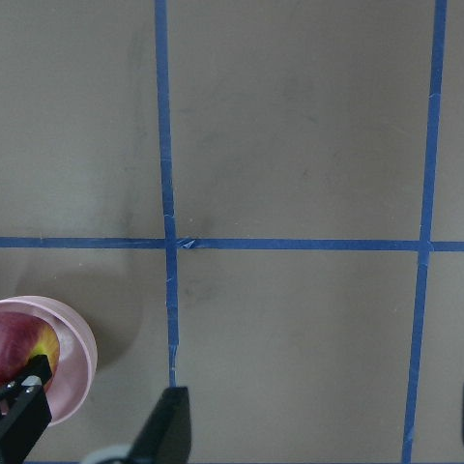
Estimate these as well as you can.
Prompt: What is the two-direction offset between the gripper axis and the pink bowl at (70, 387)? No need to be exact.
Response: Go 21 centimetres to the left and 11 centimetres down.

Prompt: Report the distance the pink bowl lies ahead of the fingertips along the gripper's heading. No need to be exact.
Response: Roughly 23 centimetres.

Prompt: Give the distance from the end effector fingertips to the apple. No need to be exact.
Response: Looks like 29 centimetres.

